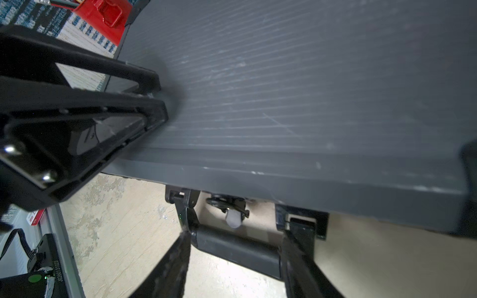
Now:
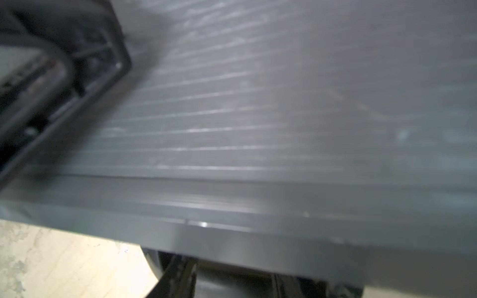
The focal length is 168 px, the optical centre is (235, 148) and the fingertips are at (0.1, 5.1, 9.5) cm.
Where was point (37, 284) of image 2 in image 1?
[107, 235]
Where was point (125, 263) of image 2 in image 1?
[163, 226]
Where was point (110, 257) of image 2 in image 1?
[154, 221]
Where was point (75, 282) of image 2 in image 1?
[130, 236]
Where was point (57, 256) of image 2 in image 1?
[120, 217]
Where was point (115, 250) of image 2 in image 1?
[158, 216]
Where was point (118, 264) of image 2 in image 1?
[159, 226]
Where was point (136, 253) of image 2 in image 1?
[171, 220]
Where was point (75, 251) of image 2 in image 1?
[132, 215]
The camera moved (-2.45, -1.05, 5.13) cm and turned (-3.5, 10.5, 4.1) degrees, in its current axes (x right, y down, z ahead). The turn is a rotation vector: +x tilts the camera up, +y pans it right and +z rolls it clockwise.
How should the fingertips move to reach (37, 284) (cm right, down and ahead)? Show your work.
Match in image 1: (107, 235)
Lens distortion: small
Without the rotation = (107, 235) rotated by (3.5, -10.5, -4.1) degrees = (64, 247)
Shift in y = 247 - 284 = -37 px
Pixels from centre = 247 - 148 = 99 px
Depth = (focal length * move down - pixels from centre * move ahead) / shift = (168 * (-1.05) - 99 * 5.13) / (-37) = (-176.4 - 507.87) / (-37) = -684.27 / (-37) = 18.5 cm
Right of the camera ≈ -22.0 cm
Down from the camera ≈ 14.2 cm
Offset = (right, down, depth) - fingertips = (-22.0, 14.2, 18.5) - (0.1, 5.1, 9.5) = (-22.1, 9.1, 9.0) cm
Would closing now pinch that exact spot? no
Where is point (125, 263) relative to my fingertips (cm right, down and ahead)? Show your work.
Match in image 1: (163, 226)
Lens distortion: small
Without the rotation = (163, 226) rotated by (3.5, -10.5, -4.1) degrees = (132, 227)
Shift in y = 227 - 263 = -36 px
Pixels from centre = 227 - 148 = 79 px
Depth = (focal length * move down - pixels from centre * move ahead) / shift = (168 * (-1.05) - 79 * 5.13) / (-36) = (-176.4 - 405.27) / (-36) = -581.67 / (-36) = 16.2 cm
Right of the camera ≈ -10.8 cm
Down from the camera ≈ 10.5 cm
Offset = (right, down, depth) - fingertips = (-10.8, 10.5, 16.2) - (0.1, 5.1, 9.5) = (-10.9, 5.4, 6.7) cm
Would closing now pinch that exact spot? no
